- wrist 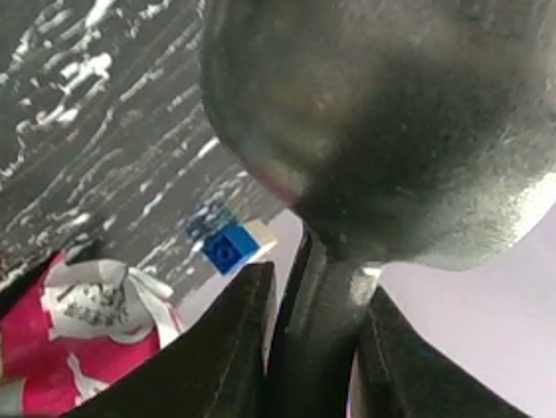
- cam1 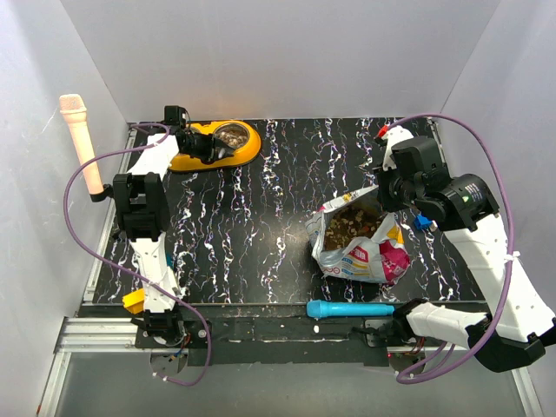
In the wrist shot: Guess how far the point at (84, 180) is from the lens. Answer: 39.6 centimeters.
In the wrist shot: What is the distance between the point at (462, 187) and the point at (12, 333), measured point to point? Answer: 40.4 centimeters.
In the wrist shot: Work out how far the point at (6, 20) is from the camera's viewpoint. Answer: 24.3 centimeters.
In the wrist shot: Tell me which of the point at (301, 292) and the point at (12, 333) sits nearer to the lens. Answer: The point at (301, 292).
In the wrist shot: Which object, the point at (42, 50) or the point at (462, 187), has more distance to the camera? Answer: The point at (42, 50).
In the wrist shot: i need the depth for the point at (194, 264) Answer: 78.1 centimeters.
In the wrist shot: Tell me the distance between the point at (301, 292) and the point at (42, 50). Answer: 19.3 centimeters.
